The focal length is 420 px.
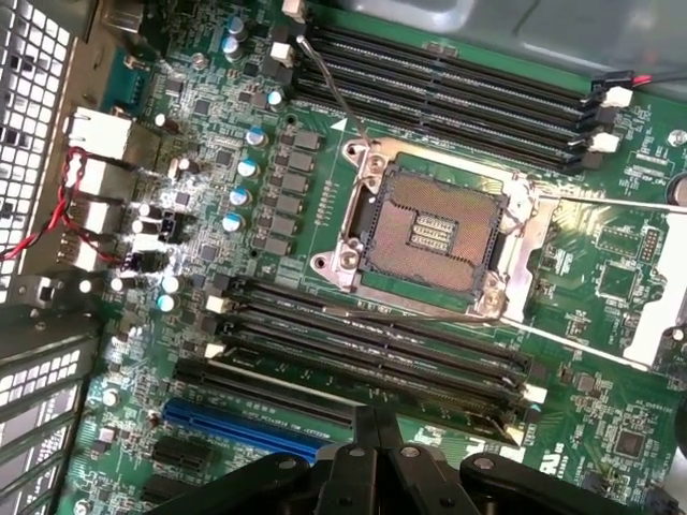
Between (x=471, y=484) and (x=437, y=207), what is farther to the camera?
(x=437, y=207)

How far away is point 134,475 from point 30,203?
0.457ft

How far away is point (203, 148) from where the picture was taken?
204 mm

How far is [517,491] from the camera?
0.285ft

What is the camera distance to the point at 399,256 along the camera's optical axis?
0.20 metres

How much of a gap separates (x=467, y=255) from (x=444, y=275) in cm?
1.4

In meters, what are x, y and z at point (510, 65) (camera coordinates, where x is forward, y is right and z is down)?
(0.197, 0.079, -0.092)

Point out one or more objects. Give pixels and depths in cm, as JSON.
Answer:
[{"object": "CPU socket", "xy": [435, 231], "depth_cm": 20.2}]

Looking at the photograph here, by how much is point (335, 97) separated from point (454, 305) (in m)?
0.11

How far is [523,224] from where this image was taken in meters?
0.20

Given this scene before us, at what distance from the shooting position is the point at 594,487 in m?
0.20

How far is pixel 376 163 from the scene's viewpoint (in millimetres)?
197

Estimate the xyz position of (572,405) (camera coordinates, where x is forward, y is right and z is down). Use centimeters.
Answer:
(20.3, 11.2, 6.9)

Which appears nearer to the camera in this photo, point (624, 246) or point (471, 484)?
point (471, 484)

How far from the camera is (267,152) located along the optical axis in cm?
20.3

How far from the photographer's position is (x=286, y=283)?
8.06 inches

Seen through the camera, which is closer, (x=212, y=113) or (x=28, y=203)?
(x=28, y=203)

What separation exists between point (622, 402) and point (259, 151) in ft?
0.70
